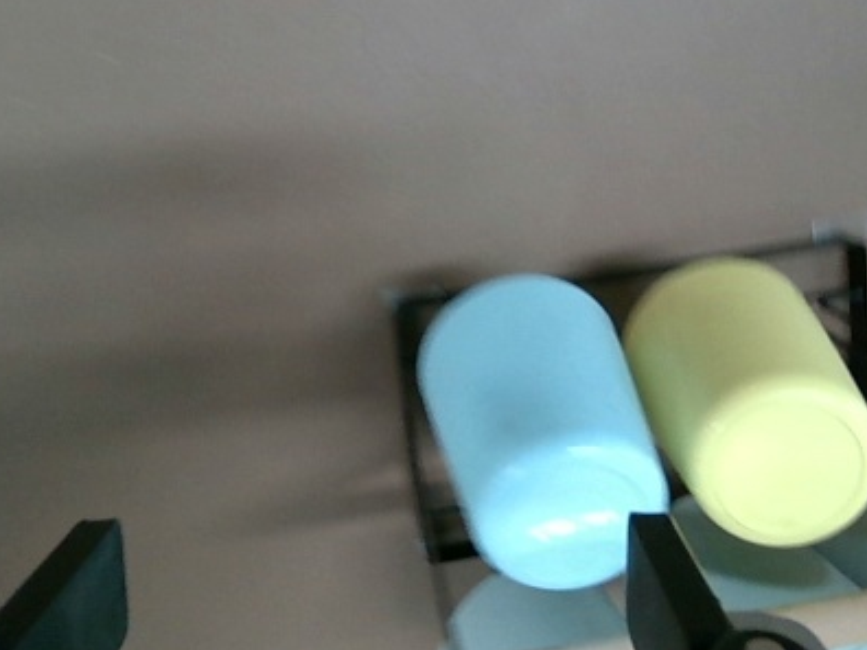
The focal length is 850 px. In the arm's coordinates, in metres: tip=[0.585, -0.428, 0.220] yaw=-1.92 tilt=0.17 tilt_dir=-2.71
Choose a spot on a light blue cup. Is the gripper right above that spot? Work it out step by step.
Light blue cup: at (537, 432)
Where the gripper would land: (348, 245)
Gap right in the image ≈ 0.050 m
Gap up in the image ≈ -0.021 m
Image right, in the arm's axes = (cos(yaw), sin(yaw)) = (cos(-1.92), sin(-1.92)) = (-0.342, -0.940)
Image up, in the arm's axes = (-sin(yaw), cos(yaw)) = (0.940, -0.342)
Move = gap right × image right + gap up × image up = 0.050 × (-0.342, -0.940) + (-0.021) × (0.940, -0.342) = (-0.037, -0.040) m
New position = tip + move = (0.585, -0.428) + (-0.037, -0.040) = (0.548, -0.468) m
Length of the move = √((-0.037)² + (-0.040)²) = 0.054 m
Lined up (within 0.02 m)? 0.054 ≥ 0.02, so no
